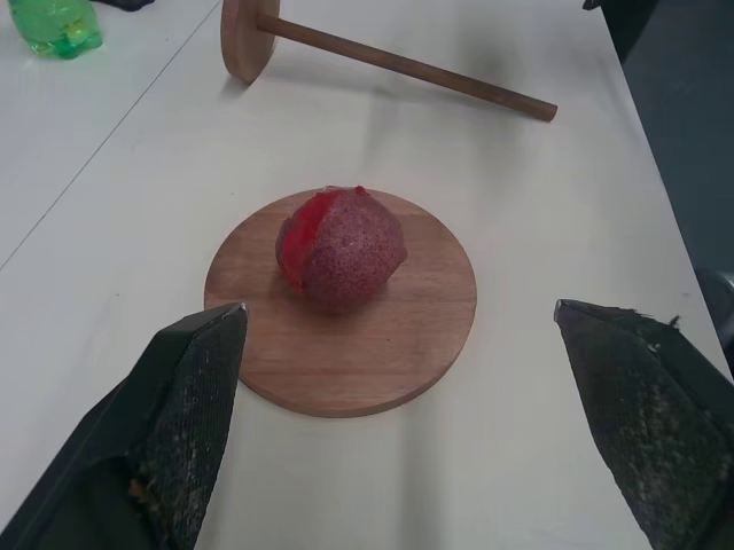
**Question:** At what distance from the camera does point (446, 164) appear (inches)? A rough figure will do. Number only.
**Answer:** 12

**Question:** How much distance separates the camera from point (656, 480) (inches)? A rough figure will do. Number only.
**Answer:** 3

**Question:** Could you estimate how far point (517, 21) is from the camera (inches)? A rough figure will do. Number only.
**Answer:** 18

